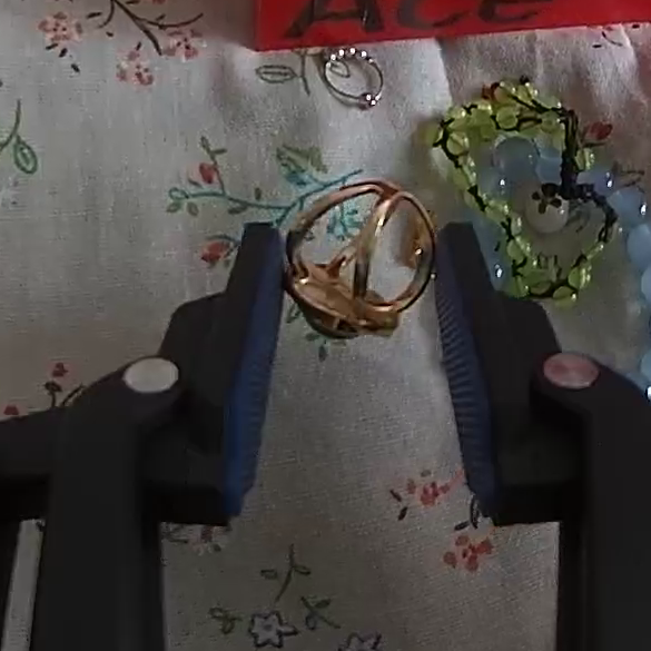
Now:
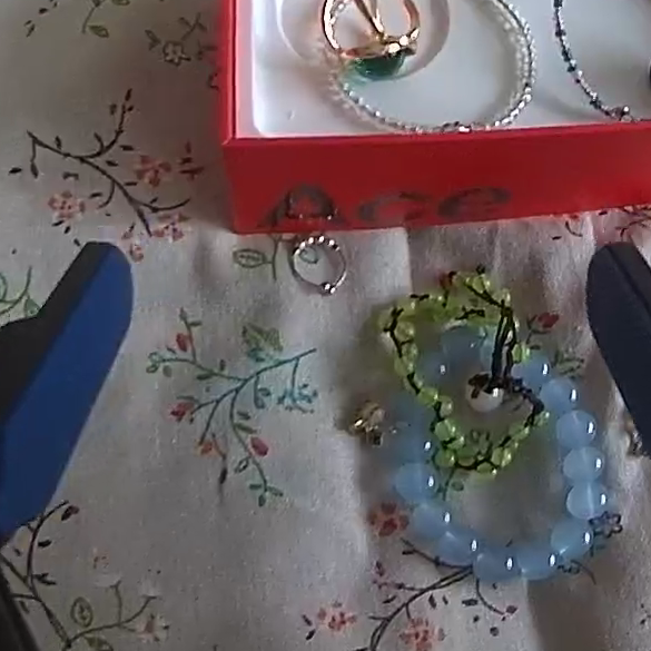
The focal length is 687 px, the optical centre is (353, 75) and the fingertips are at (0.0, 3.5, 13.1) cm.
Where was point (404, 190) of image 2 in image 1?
out of view
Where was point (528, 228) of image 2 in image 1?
[566, 38]
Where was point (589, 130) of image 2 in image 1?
out of view
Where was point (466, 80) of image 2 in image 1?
out of view
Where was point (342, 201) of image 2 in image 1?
out of view
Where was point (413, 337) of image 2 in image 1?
[468, 149]
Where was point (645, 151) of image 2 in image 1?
out of view
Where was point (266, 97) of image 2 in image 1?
out of view
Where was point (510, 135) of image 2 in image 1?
out of view
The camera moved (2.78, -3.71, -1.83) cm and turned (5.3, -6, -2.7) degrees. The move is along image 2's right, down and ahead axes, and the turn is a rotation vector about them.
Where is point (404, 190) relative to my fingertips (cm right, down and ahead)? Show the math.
In image 1: out of view, so can't triangulate
Depth by eye ≈ 17.7 cm
Right of the camera = (x − centre x) × depth ÷ focal length = (404 − 353) × 17.7 ÷ 687 = 1.3 cm
Down from the camera = (y − centre y) × depth ÷ focal length = (190 − 75) × 17.7 ÷ 687 = 3.0 cm
Offset = (right, down, depth) − fingertips = (1.3, 3.0, 17.7) − (0.0, 3.5, 13.1) = (1.3, -0.5, 4.6) cm
Is that point where the fingertips would close? no
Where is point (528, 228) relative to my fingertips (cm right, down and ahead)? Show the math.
In image 1: (566, 38)
Lens distortion: small
Without the rotation = (566, 38) rotated by (-5.3, 6, 2.7) degrees = (648, 114)
Shift in x = 648 − 528 = 120 px
Pixels from centre = 648 − 353 = 295 px
Depth = (focal length × move right − pixels from centre × move ahead) ÷ shift = (687 × 2.78 − 295 × (-1.83)) ÷ 120 = (1909.86 − (-539.85)) ÷ 120 = 2449.71 ÷ 120 = 20.4 cm
Right of the camera ≈ 5.4 cm
Down from the camera ≈ 4.7 cm
Offset = (right, down, depth) − fingertips = (5.4, 4.7, 20.4) − (0.0, 3.5, 13.1) = (5.4, 1.2, 7.3) cm
Is that point where the fingertips would close? no
